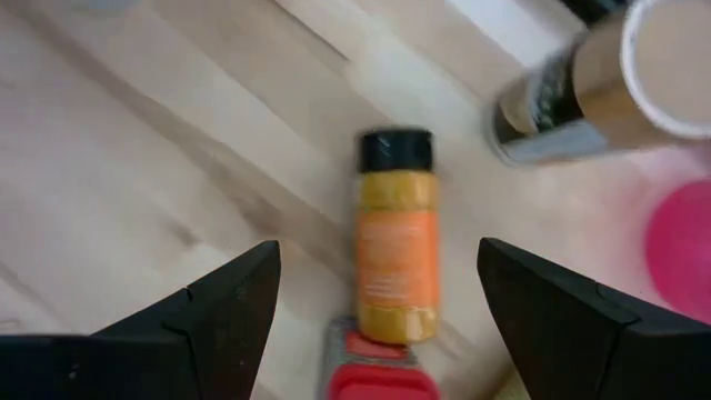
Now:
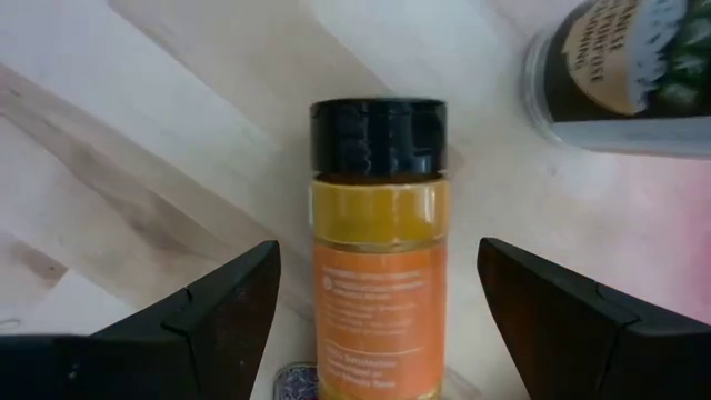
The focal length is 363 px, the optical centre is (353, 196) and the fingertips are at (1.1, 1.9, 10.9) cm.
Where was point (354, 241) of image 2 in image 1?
[381, 204]
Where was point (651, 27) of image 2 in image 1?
[532, 91]
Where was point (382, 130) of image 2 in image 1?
[397, 146]
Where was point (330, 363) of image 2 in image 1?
[366, 288]
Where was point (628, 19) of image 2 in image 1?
[524, 89]
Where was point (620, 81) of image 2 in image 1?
[525, 117]
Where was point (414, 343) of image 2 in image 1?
[417, 271]
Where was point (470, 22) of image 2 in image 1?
[450, 92]
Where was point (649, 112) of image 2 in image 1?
[539, 131]
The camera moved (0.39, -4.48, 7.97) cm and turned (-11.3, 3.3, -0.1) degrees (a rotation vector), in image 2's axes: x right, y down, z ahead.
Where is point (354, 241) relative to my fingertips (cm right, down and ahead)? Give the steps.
Same point in image 1: (381, 204)
Lens distortion: small
Corrected for the turn = (381, 204) rotated by (11.3, -3.3, 0.1) degrees = (360, 132)
Disparity in y = 132 - 241 = -109 px
Pixels from centre = 132 - 196 = -64 px
Depth = (focal length · move down - pixels from centre · move ahead) / disparity = (363 · (-4.48) - (-64) · 7.97) / (-109) = (-1626.24 - (-510.08)) / (-109) = -1116.16 / (-109) = 10.2 cm
Right of the camera = (x - centre x) · depth / focal length = (354 - 353) · 10.2 / 363 = 0.0 cm
Down from the camera = (y - centre y) · depth / focal length = (241 - 196) · 10.2 / 363 = 1.3 cm
Offset = (right, down, depth) - fingertips = (0.0, 1.3, 10.2) - (1.1, 1.9, 10.9) = (-1.1, -0.6, -0.7) cm
Is that point where the fingertips would close? yes
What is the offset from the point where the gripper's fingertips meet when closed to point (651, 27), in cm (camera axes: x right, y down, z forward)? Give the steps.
Same point in image 1: (532, 91)
Lens distortion: small
Corrected for the turn = (532, 91) rotated by (11.3, -3.3, 0.1) degrees = (520, 12)
Disparity in x = 520 - 651 = -131 px
Pixels from centre = 520 - 353 = 167 px
Depth = (focal length · move right - pixels from centre · move ahead) / disparity = (363 · 0.39 - 167 · 7.97) / (-131) = (141.57 - 1330.99) / (-131) = -1189.42 / (-131) = 9.1 cm
Right of the camera ≈ 7.6 cm
Down from the camera ≈ -4.3 cm
Offset = (right, down, depth) - fingertips = (7.6, -4.3, 9.1) - (1.1, 1.9, 10.9) = (6.5, -6.2, -1.8) cm
Is that point where the fingertips would close? no
